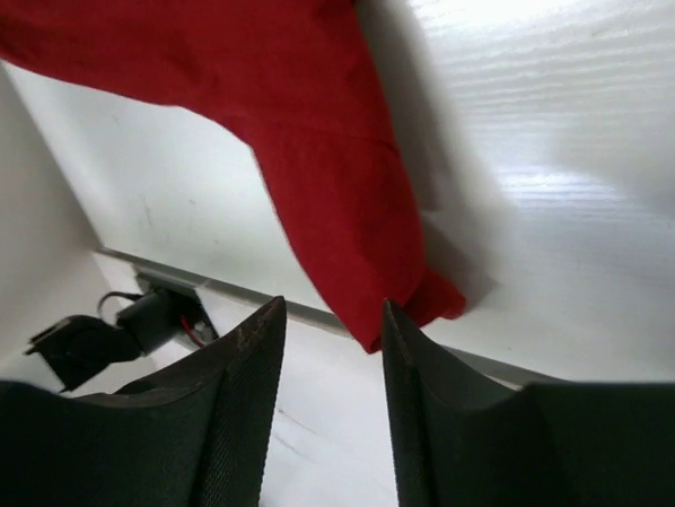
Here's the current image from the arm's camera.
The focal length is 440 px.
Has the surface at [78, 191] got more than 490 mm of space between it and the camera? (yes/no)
Yes
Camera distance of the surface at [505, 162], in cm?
Around 16.8 cm.
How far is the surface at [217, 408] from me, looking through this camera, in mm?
Depth: 75 mm.
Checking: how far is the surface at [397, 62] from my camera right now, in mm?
I'd estimate 179 mm.
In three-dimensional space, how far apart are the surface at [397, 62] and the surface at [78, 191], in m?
It comes to 0.618 m.
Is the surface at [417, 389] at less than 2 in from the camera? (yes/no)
No
